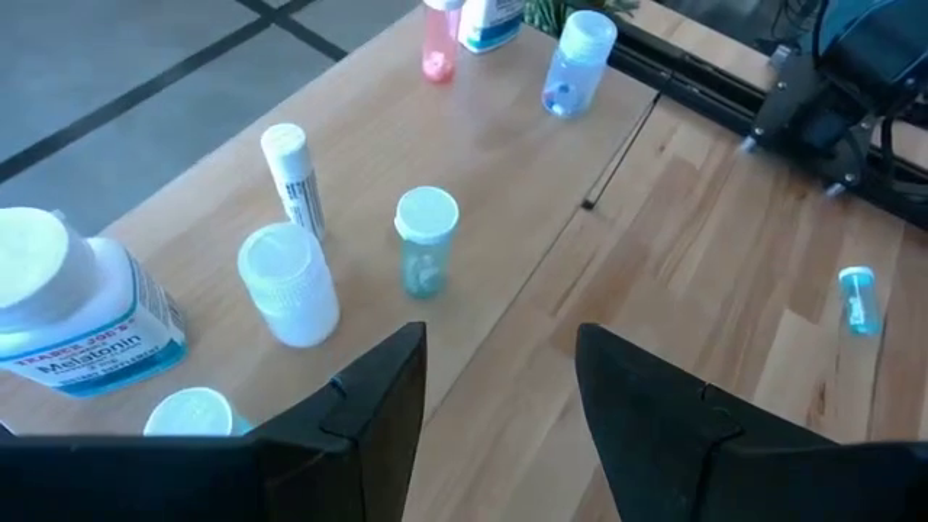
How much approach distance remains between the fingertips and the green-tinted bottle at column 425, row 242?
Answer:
9.3 cm
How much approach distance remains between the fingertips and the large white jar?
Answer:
4.5 cm
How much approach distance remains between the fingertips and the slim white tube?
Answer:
11.0 cm
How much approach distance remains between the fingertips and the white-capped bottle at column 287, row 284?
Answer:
6.7 cm
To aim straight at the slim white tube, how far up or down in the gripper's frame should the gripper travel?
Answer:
2.1 cm up
